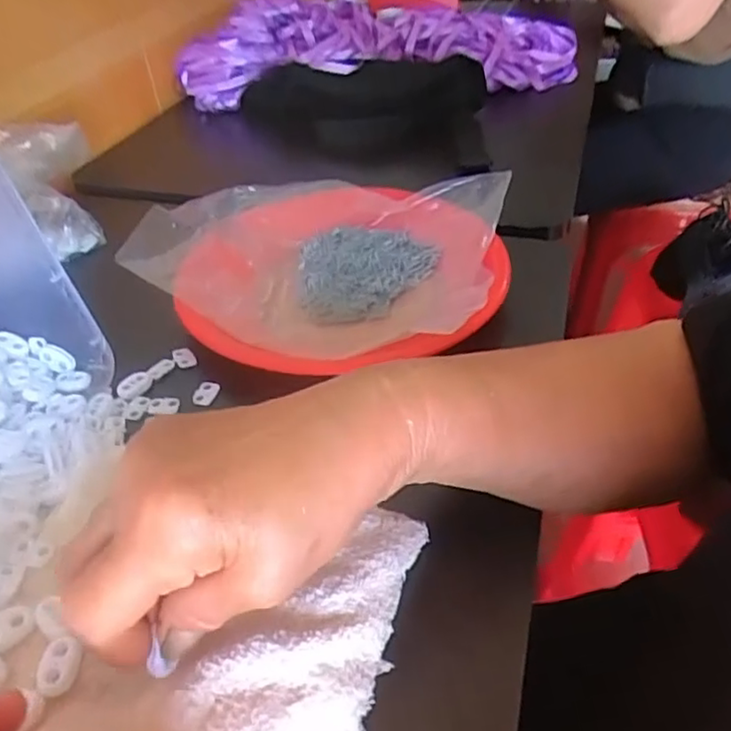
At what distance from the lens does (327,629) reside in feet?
0.829

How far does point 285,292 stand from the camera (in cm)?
46.2

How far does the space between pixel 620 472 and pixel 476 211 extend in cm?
28.1

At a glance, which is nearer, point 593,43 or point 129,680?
point 129,680

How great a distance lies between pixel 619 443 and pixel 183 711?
0.206 metres

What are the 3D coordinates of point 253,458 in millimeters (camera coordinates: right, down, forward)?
(-37, 30, 213)

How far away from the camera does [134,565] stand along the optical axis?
0.632ft

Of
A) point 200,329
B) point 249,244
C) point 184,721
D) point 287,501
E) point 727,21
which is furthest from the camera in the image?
point 727,21

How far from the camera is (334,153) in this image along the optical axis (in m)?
0.713

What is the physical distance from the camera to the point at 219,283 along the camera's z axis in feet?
1.448

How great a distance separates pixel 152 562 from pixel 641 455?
0.210 m

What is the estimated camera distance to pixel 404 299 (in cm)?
46.0

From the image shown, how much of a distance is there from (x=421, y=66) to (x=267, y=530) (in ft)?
2.295

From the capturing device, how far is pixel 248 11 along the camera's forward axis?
2.383 ft

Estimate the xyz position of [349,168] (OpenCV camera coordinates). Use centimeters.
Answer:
(-1.7, -21.6, 71.6)

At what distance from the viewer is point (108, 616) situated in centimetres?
20.0

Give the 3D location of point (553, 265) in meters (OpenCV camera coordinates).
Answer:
(0.162, -0.086, 0.560)

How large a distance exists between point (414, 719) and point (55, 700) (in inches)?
6.61

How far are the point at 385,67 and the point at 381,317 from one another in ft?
1.426

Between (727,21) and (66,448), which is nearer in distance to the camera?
(66,448)

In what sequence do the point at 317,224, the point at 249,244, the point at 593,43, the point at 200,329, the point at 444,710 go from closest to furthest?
the point at 444,710
the point at 200,329
the point at 249,244
the point at 317,224
the point at 593,43

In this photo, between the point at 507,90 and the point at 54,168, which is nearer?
the point at 54,168

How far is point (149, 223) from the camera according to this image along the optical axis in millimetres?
432
